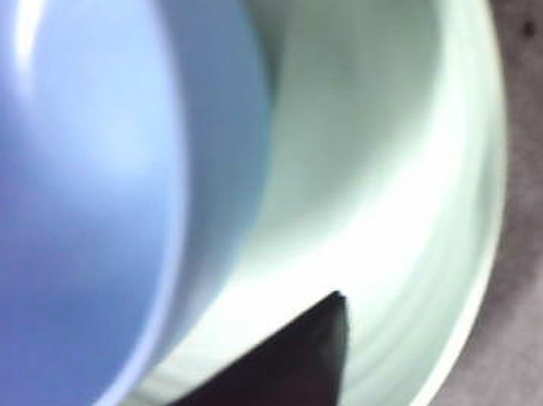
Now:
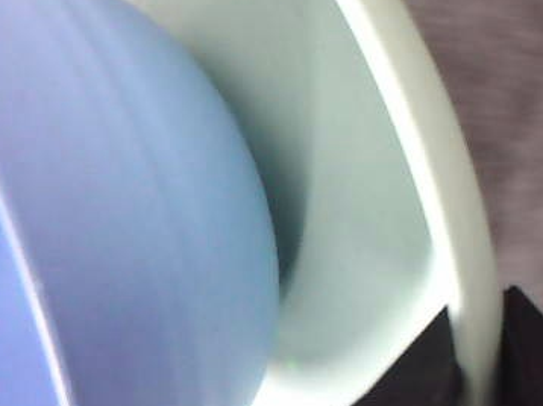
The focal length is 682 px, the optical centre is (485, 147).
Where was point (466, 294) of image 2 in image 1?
moved
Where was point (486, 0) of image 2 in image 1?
out of view
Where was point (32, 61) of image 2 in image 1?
out of view
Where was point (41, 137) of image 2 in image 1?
out of view
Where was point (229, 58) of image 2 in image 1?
out of view
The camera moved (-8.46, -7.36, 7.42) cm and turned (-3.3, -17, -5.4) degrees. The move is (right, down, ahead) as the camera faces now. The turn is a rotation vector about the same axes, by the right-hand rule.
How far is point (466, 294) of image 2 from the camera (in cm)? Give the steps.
Same point in image 1: it moved, so can't triangulate
Depth: about 9.7 cm
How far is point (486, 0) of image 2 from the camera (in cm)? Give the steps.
Same point in image 1: out of view, so can't triangulate
Depth: about 15.5 cm
